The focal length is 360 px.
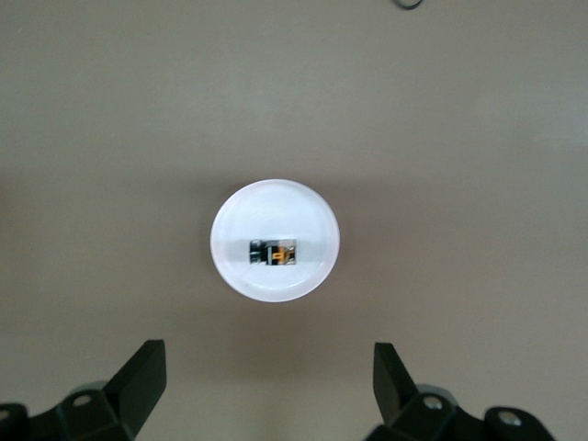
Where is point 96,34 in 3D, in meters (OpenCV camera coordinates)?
(-0.260, -0.243, 0.456)

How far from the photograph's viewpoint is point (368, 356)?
584 millimetres

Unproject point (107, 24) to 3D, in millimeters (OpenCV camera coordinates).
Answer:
(-244, -255, 455)

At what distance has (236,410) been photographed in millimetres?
592

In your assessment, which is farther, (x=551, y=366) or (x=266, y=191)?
(x=551, y=366)

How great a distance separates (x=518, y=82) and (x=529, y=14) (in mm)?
87

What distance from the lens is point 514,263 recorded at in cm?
56.4

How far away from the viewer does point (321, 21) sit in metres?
0.469

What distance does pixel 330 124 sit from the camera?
0.499 meters

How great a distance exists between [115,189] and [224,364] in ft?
1.042

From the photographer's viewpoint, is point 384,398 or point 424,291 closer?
point 384,398

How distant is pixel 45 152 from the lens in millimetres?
484

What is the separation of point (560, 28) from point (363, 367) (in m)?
0.579

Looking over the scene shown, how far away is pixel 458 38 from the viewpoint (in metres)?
0.484

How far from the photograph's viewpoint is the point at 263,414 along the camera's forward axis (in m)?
0.597

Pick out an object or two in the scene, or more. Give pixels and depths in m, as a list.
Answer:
- plate (277, 205): 0.514 m
- switch (274, 253): 0.499 m

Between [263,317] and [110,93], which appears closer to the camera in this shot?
[110,93]
